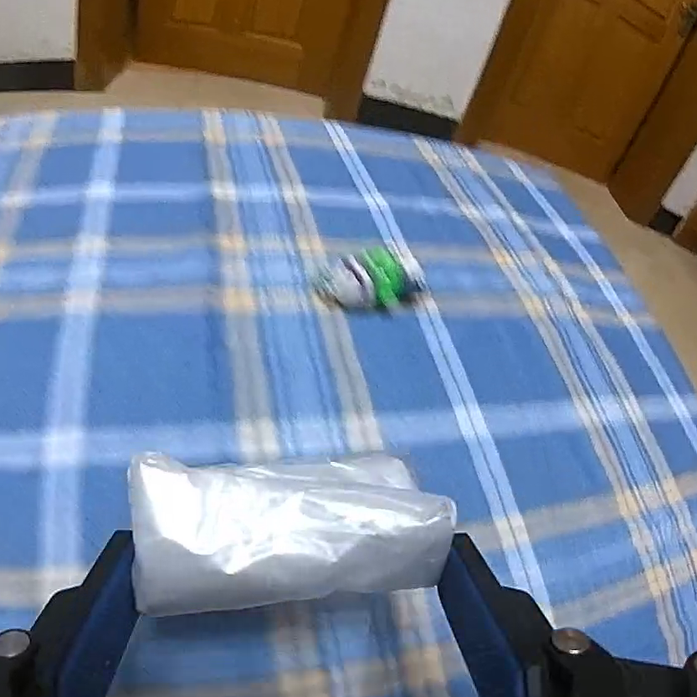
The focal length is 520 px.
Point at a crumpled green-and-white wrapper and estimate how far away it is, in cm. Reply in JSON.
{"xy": [371, 280], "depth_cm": 21.3}
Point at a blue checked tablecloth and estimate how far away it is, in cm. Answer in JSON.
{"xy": [154, 372], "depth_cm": 18.3}
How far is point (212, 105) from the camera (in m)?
1.496
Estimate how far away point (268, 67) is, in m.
1.611
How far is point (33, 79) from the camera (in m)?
1.389
